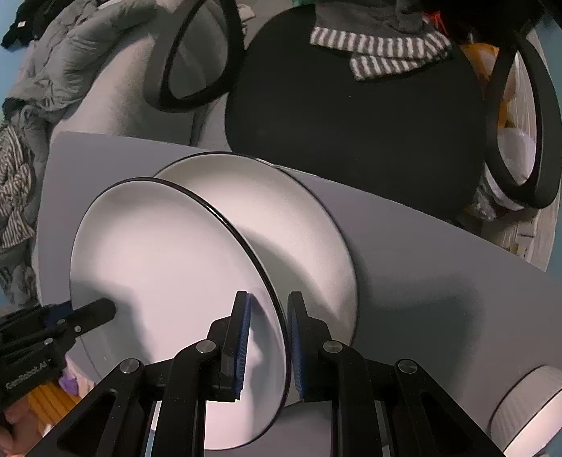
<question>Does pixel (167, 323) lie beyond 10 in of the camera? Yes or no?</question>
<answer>No.</answer>
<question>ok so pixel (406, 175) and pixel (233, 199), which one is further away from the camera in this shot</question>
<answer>It would be pixel (406, 175).</answer>
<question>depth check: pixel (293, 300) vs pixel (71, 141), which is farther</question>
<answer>That would be pixel (71, 141).</answer>
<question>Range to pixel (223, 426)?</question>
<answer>It's 4.1 in away.</answer>
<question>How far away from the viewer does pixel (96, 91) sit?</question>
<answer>Depth: 21.4 in.</answer>
